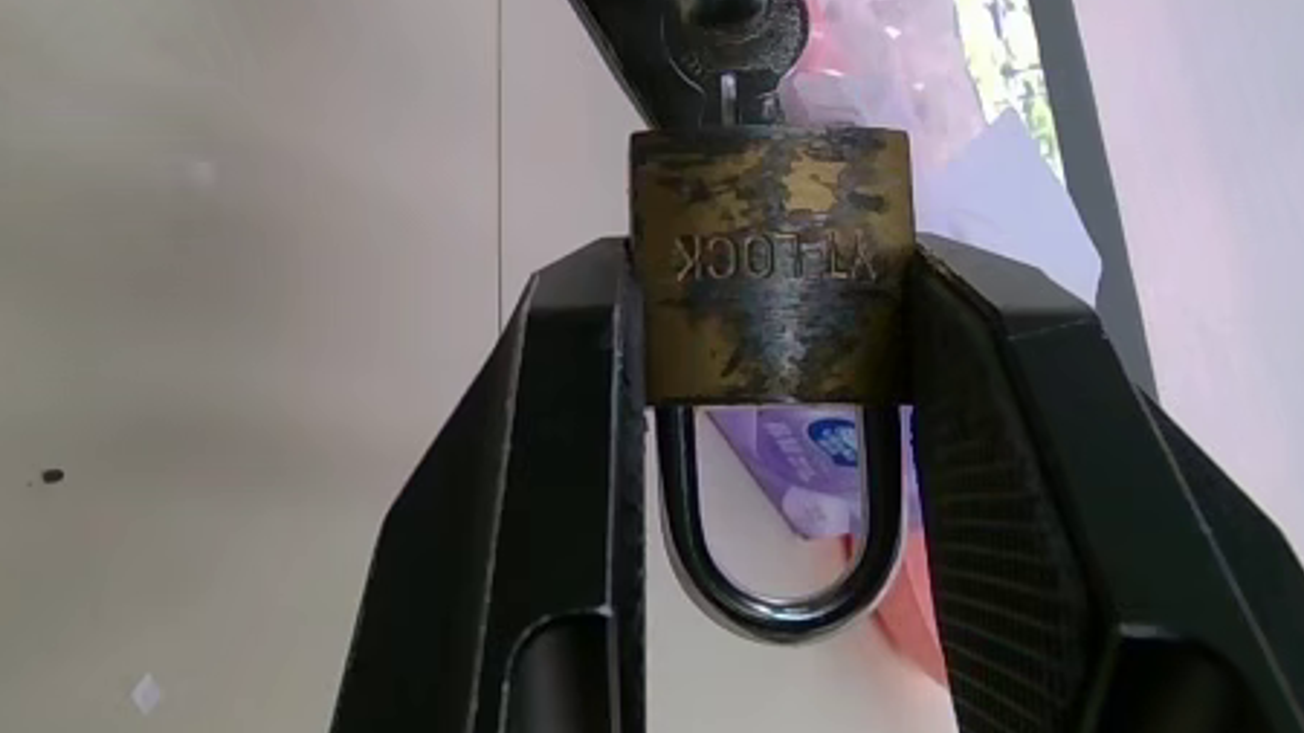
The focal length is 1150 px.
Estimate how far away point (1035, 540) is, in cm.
6.5
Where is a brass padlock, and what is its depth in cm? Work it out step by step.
Location: (772, 230)
Endpoints: (773, 128), (773, 401)
Size in pixels = 401 - 128 = 273 px
Actual size ≈ 2.4 cm
Distance = focal length × actual size / size in pixels = 1150 × 2.4 / 273 = 10.1 cm
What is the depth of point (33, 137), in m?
0.194
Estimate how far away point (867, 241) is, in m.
0.099
